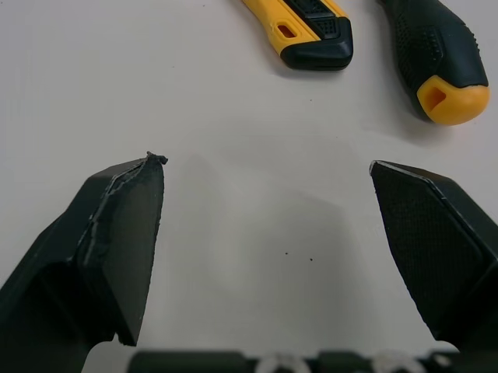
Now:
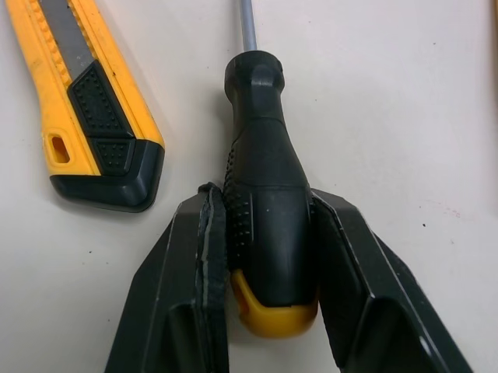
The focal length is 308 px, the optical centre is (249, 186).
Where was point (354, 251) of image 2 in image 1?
on the gripper
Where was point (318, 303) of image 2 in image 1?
on the gripper
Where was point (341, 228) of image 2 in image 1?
on the gripper
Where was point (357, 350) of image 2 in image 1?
on the gripper
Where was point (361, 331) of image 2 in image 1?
on the gripper
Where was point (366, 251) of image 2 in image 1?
on the gripper
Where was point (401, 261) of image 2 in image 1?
out of view
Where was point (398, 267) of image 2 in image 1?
on the gripper
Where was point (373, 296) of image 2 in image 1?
on the gripper
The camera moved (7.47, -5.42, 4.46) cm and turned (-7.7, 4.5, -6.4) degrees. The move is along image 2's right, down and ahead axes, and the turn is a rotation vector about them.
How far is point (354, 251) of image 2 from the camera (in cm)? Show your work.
In image 1: it moves with the camera, so can't triangulate
Depth by eye ≈ 6.3 cm
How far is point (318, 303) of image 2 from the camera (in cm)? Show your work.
In image 1: it moves with the camera, so can't triangulate
Depth by eye ≈ 7.9 cm
